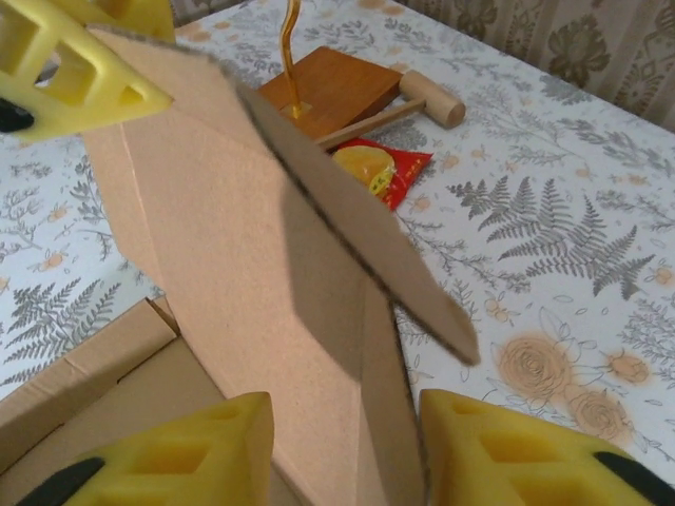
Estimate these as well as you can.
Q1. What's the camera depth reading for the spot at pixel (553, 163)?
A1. 36.1 cm

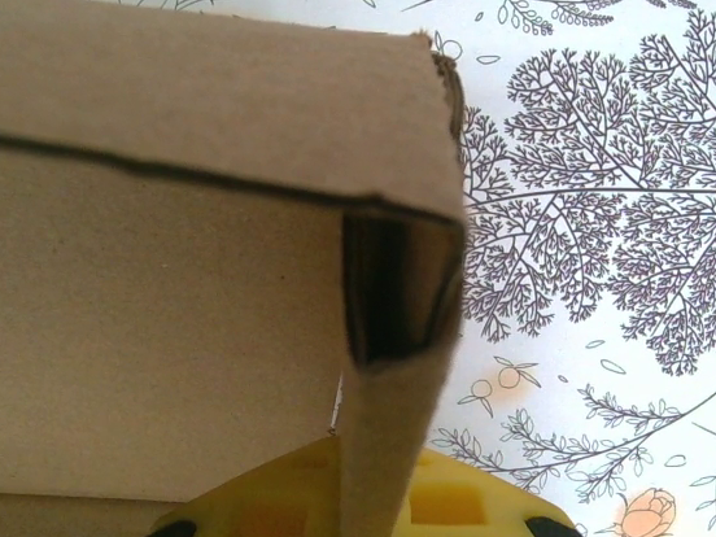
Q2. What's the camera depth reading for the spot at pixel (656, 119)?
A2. 15.0 cm

